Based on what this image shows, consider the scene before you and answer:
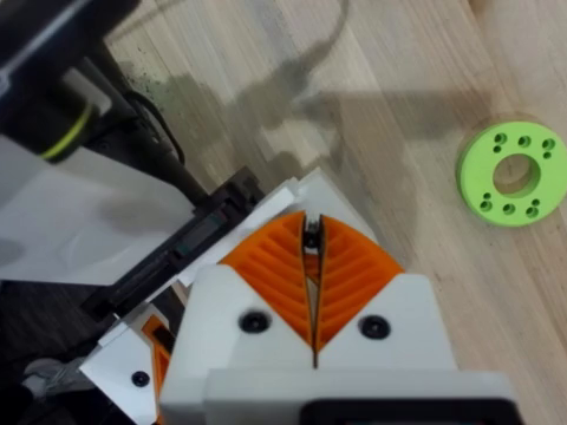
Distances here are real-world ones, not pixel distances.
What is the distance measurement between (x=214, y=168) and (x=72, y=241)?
0.765 feet

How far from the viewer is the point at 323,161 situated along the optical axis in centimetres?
38.5

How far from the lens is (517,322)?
40.1 centimetres

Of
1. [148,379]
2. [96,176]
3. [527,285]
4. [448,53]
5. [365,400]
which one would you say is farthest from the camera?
[527,285]

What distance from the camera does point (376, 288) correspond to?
141mm

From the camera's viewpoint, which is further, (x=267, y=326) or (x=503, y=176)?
(x=503, y=176)

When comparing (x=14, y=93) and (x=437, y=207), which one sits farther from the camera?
(x=437, y=207)

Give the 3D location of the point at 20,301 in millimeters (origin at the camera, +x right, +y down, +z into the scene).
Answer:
(-959, 326, 1636)

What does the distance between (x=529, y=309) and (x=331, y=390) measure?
1.228 ft

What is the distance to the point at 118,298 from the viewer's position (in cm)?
22.6

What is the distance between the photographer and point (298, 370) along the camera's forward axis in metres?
0.104

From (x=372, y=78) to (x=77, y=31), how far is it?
301 millimetres

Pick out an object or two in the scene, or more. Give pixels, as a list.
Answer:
- green ring (514,171)

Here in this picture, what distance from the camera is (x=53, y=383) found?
161.4 cm

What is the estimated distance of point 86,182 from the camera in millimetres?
154

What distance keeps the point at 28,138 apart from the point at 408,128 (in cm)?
31.3

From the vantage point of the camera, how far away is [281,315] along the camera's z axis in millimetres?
134

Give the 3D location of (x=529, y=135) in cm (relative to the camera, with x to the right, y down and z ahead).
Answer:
(19.8, -6.2, 33.7)
